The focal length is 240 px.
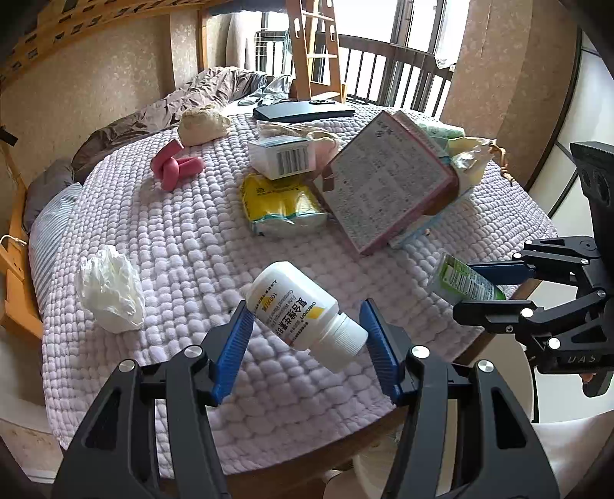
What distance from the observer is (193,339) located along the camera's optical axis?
12.1 cm

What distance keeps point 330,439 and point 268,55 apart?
293.3 centimetres

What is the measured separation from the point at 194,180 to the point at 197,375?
19.8 cm

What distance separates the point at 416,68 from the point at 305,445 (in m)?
1.994

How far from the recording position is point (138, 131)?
3.436 ft

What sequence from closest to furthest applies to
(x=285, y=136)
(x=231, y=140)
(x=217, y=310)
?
(x=217, y=310) < (x=285, y=136) < (x=231, y=140)

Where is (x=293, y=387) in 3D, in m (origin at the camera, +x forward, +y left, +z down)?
(0.111, 0.006, 0.073)

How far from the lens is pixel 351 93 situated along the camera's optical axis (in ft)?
6.114

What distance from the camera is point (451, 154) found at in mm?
193

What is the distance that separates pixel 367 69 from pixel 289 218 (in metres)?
2.235

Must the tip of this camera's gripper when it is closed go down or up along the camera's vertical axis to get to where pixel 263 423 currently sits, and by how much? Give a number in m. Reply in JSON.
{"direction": "down", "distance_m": 0.054}

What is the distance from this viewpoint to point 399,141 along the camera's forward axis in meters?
0.137

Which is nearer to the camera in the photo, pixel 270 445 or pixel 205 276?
pixel 270 445

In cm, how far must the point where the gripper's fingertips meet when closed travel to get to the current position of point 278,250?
5.3

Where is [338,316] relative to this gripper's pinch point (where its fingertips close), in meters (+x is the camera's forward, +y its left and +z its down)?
(-0.024, -0.016, -0.005)

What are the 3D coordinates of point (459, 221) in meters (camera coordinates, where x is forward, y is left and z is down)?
(0.205, -0.161, -0.031)

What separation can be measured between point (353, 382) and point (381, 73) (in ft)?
7.467

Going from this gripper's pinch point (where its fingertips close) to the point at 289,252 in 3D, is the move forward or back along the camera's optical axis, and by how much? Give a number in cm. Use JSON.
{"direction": "forward", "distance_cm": 3.4}

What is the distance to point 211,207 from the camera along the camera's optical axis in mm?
188

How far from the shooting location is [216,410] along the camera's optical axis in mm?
98

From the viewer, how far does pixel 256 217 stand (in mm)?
158

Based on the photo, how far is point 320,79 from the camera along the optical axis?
1.880 metres

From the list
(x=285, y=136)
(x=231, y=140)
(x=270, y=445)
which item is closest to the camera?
(x=270, y=445)

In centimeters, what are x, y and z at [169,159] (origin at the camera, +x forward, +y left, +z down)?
(19.0, 13.0, -9.0)

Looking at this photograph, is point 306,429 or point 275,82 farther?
point 275,82

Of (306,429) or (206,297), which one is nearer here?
(306,429)

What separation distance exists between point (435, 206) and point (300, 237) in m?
0.099
